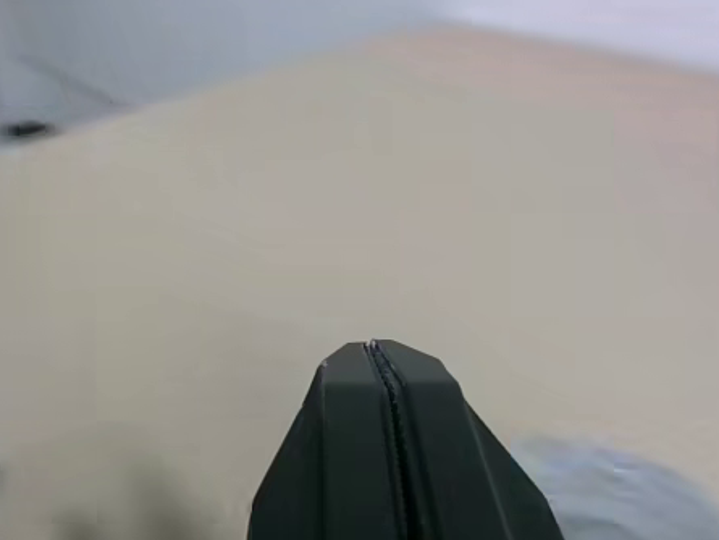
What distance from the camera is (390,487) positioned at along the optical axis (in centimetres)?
6.4

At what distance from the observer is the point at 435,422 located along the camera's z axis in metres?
0.071

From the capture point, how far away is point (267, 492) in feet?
0.220

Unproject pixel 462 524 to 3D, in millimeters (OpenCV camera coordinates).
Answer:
(10, 24, 60)

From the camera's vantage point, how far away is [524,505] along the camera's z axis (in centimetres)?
6.5

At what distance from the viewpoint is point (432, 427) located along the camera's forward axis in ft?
0.231

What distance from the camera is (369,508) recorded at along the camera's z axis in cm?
6.1

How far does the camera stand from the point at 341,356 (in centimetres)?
8.5

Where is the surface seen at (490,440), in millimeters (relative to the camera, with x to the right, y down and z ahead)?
(15, 19, 72)

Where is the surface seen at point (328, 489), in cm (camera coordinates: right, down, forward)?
(-0.3, 2.2, 6.2)

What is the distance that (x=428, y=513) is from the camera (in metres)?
0.061

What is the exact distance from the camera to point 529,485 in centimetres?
6.8
